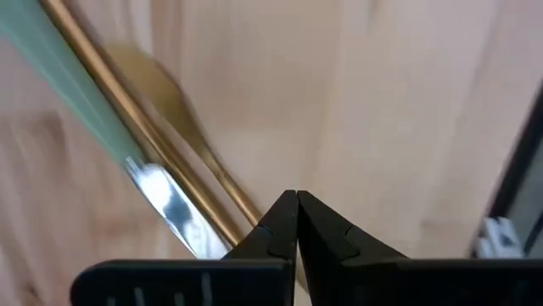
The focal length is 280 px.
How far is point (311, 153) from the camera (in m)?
0.16
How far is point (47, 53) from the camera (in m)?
0.12
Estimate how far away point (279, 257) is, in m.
0.06
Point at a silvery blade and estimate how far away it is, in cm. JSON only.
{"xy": [165, 200], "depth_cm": 15.3}
